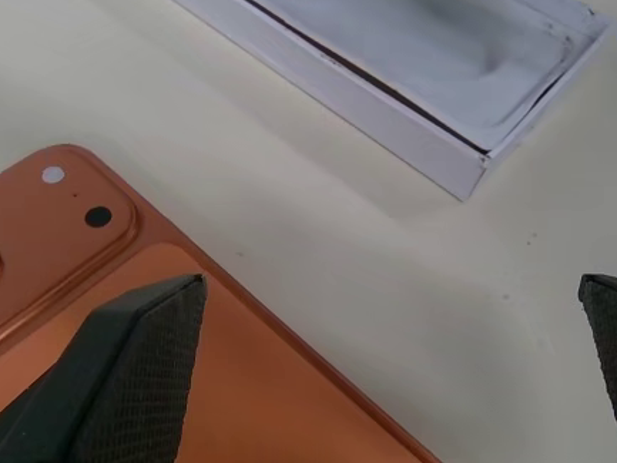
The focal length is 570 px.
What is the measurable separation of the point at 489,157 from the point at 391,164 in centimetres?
3.7

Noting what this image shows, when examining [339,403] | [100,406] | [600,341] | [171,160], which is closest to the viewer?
[100,406]

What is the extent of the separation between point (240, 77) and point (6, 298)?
10.9cm

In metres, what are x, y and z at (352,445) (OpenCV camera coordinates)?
(0.011, 0.051, 0.133)

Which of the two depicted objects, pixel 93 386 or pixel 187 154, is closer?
pixel 93 386

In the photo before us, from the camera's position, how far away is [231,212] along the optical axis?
0.18 meters

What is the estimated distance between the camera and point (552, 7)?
0.21m

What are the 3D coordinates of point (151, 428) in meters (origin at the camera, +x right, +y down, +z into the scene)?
(-0.021, 0.027, 0.076)

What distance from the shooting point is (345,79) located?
187 millimetres

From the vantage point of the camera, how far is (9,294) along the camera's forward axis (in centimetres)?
15.1

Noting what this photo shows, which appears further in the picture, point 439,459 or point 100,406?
point 439,459

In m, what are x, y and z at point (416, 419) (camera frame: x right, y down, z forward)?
(0.028, 0.049, 0.145)

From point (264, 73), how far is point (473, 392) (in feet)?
0.44

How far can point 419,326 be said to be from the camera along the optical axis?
159 millimetres

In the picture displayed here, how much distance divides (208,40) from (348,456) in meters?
0.16

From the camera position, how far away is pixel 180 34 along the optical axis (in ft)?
0.72

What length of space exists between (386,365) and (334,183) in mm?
64

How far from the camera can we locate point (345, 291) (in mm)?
165

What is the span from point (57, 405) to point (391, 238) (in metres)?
0.13

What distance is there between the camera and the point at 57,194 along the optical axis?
0.17 meters

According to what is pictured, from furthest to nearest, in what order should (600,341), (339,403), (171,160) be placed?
1. (171,160)
2. (339,403)
3. (600,341)

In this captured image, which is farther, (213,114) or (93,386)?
(213,114)

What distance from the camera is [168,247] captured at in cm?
15.9
